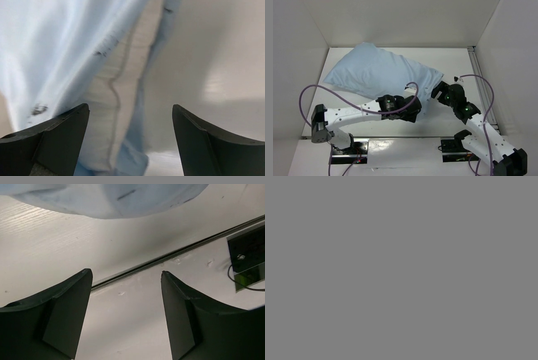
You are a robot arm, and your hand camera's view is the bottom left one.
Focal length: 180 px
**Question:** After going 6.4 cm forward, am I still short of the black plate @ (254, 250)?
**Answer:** Yep

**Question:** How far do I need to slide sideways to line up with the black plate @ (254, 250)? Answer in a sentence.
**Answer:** The side offset from the fingertips to the black plate @ (254, 250) works out to 23.9 cm right.

